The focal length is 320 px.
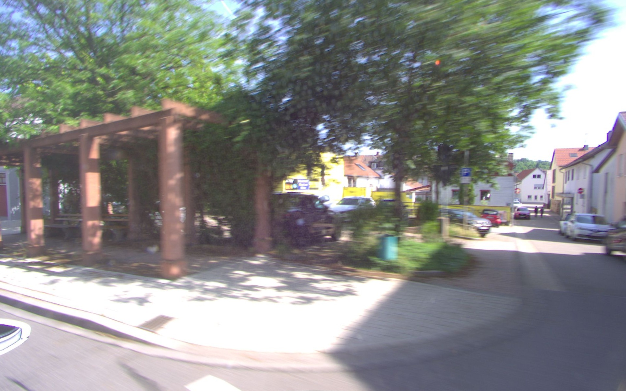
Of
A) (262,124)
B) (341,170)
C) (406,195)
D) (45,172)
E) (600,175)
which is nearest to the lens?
(262,124)

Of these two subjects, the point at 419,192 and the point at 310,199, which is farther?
the point at 419,192

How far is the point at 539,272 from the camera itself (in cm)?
758

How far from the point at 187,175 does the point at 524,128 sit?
949 centimetres

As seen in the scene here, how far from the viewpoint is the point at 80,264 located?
6.95 metres

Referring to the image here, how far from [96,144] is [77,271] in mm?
4102

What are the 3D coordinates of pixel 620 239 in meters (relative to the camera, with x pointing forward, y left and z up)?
(9.09, -8.71, -1.04)

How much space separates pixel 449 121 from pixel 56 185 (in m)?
14.8

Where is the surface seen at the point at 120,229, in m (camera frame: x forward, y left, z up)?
(10.92, 6.59, -0.92)

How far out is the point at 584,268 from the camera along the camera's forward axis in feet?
28.0

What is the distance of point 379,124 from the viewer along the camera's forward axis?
7597 millimetres

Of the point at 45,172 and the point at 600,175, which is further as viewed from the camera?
the point at 600,175

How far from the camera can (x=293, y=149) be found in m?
8.18

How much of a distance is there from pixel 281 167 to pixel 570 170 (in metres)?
45.8

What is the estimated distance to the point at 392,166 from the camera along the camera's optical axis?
55.6 feet

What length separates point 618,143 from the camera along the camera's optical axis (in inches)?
788

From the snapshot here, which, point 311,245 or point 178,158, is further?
point 311,245

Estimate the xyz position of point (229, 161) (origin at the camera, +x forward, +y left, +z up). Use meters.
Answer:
(8.51, 2.25, 1.02)

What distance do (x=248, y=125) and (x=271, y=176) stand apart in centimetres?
121

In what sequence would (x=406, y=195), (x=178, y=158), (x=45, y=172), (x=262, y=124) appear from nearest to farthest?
1. (x=262, y=124)
2. (x=178, y=158)
3. (x=45, y=172)
4. (x=406, y=195)

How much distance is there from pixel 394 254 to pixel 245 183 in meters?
3.96

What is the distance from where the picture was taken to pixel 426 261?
7455 mm

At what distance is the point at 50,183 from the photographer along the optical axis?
12.9m
